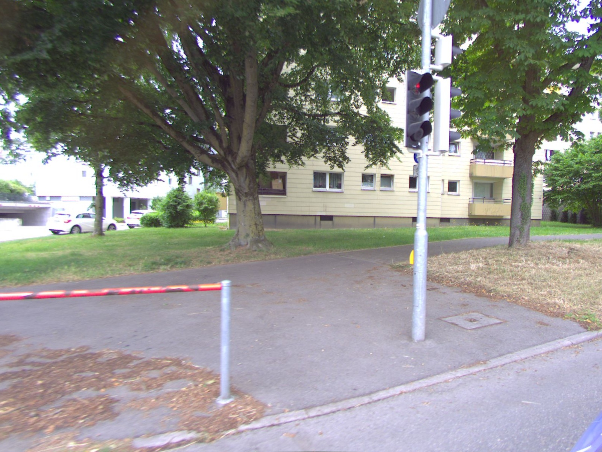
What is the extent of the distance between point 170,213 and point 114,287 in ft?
57.0

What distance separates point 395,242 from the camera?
554 inches

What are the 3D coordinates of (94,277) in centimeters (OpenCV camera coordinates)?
(-441, 106, 819)

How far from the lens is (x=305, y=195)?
21961 millimetres

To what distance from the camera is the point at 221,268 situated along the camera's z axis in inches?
360

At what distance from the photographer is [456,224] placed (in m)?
24.5

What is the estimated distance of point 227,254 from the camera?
10.9 meters

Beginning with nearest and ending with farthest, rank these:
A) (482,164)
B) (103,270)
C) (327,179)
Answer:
(103,270) → (327,179) → (482,164)

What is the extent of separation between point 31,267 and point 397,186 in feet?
62.5

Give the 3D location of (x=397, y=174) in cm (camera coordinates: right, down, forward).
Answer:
(605, -311, 2310)

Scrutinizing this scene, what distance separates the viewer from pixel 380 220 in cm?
2301

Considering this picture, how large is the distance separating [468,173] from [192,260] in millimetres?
21970

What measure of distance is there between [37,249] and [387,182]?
58.9 feet

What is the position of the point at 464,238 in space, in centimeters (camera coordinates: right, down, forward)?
(691, 52, 1552)

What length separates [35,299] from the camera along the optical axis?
21.0ft

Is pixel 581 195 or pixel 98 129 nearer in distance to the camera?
pixel 98 129

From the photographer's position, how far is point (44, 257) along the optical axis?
35.2ft

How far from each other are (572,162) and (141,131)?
27.1 meters

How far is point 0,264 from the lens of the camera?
9.43m

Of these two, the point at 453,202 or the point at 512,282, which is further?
the point at 453,202

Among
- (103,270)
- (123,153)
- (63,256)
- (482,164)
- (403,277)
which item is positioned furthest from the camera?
(482,164)

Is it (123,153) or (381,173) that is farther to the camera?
(381,173)

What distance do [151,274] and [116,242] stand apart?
7407 millimetres
